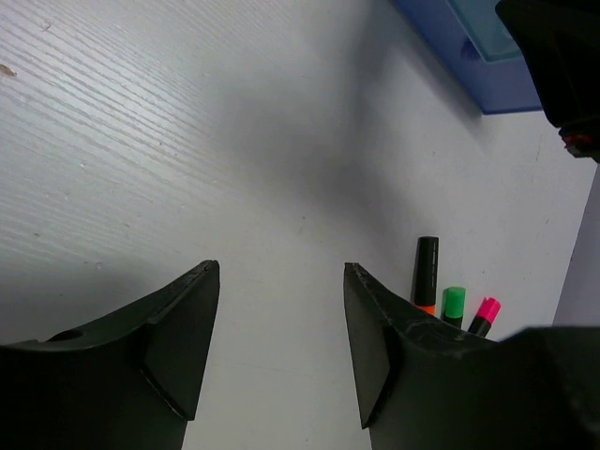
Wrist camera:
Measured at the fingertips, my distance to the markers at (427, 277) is 0.280m.
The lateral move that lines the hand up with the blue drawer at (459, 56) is 0.162m to the right.
